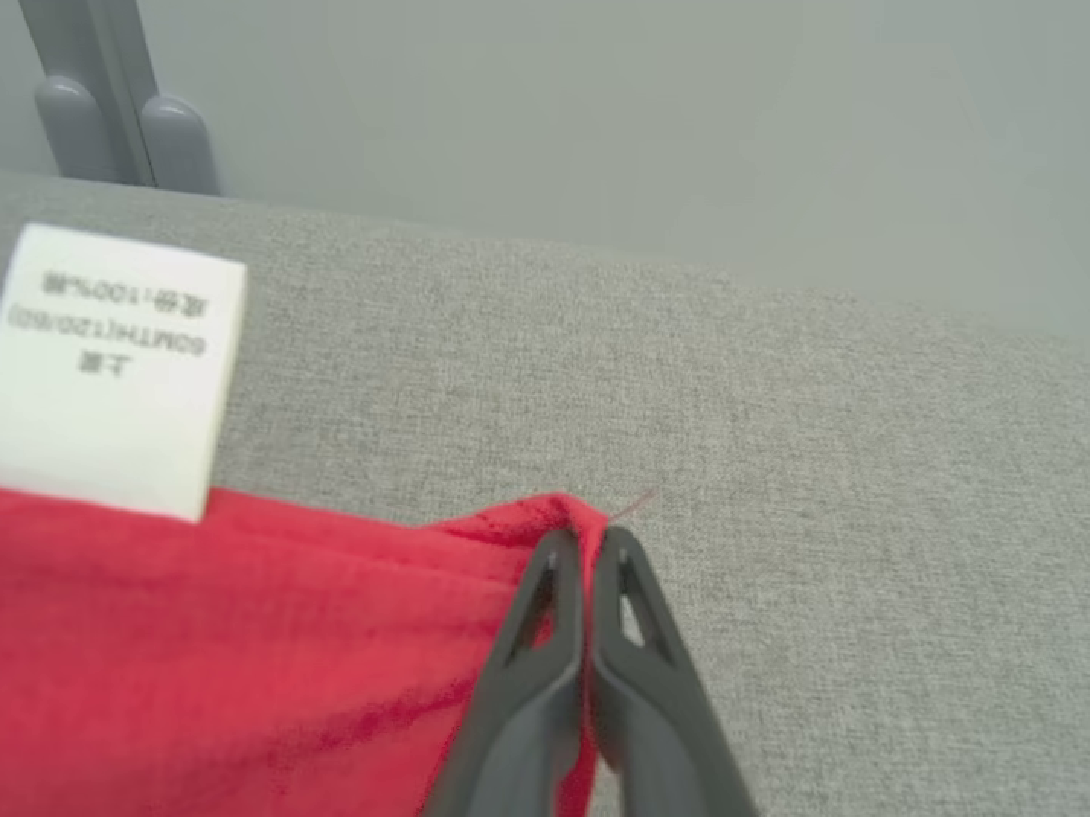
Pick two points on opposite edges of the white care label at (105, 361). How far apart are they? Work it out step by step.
Real size ≈ 3.6 cm
Endpoints: (79, 499), (128, 239)
Size in the image = √((128 - 79)² + (499 - 239)²) = 265 px
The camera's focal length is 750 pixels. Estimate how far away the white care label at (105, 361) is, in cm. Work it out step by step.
Depth = focal length · real size / size in the image = 750 · 3.6 / 265 = 10.2 cm
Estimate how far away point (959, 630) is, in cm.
18.7
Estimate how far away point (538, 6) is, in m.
0.433
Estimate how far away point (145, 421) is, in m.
0.103
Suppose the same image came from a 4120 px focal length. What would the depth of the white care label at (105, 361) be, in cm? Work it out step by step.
Depth = focal length · real size / size in the image = 4120 · 3.6 / 265 = 56.0 cm
